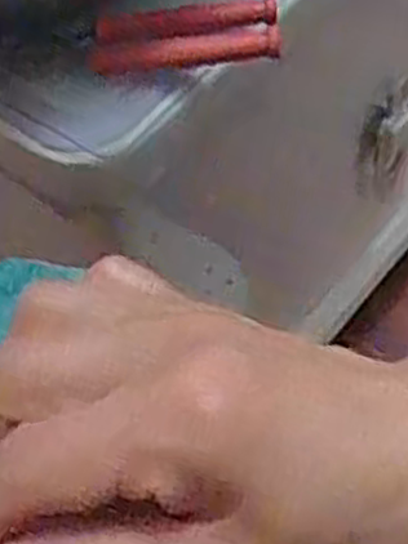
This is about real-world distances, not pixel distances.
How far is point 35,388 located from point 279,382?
2.33 inches

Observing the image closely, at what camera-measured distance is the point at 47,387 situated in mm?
233

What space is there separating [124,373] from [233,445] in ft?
0.109

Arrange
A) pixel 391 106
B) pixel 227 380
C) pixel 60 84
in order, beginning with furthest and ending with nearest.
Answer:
pixel 391 106 > pixel 60 84 > pixel 227 380

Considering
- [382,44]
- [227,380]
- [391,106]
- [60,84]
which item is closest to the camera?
[227,380]

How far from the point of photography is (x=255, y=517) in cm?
21.2

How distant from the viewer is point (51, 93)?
0.398m

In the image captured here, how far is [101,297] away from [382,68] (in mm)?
633

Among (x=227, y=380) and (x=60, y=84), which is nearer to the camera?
(x=227, y=380)

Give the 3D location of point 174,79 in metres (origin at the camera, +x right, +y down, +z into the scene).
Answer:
(-0.012, -0.078, 0.399)

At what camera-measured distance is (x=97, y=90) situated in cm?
39.9

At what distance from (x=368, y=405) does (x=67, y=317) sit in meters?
0.078

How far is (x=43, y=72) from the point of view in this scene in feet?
1.310

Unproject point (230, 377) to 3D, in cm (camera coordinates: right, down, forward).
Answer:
(0.6, 2.3, 21.5)

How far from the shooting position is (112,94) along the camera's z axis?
0.398m

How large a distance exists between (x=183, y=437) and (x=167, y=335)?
0.030 m

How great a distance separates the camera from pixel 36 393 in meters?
0.234

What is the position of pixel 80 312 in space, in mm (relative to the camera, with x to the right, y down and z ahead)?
(-32, 11, 250)

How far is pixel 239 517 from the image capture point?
213 mm

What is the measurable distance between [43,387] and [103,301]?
3.1 cm

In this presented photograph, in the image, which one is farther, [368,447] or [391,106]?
[391,106]

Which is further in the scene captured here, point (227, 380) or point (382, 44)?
point (382, 44)

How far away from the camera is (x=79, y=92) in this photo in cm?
39.8
